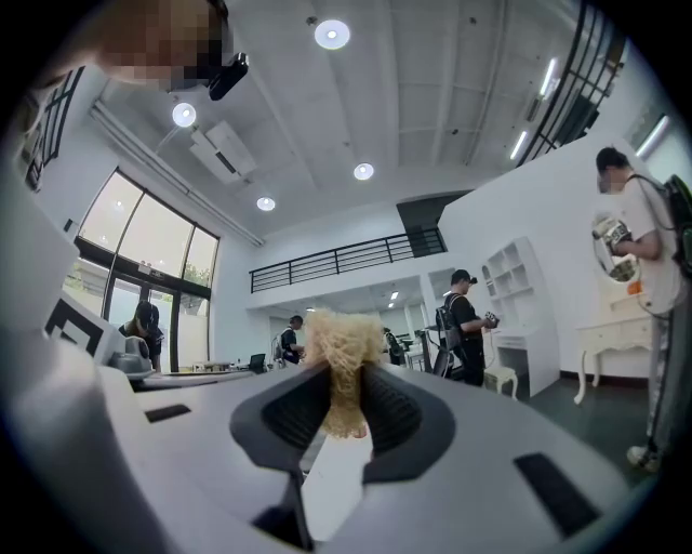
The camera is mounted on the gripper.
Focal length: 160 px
1. how far away is the point at column 447, row 166 from the camera in this shot
Tell me briefly.
About 4.60 m from the camera.
2. The point at column 422, row 225 — depth? Tell me briefly.
Roughly 4.59 m from the viewpoint.
3. From the viewpoint of this shot, is the point at column 330, row 274 under 9 m away?
yes
4. Out of the point at column 336, row 136 and the point at column 238, row 218, which one is the farther away? Tell me briefly.
The more distant is the point at column 238, row 218.
5. is the point at column 277, row 314 further away than 2.3 m from cam
yes
6. Roughly how far is the point at column 336, row 136 from the point at column 330, row 274 in the actual scene? Tell me briefly.
Close to 3.84 m.
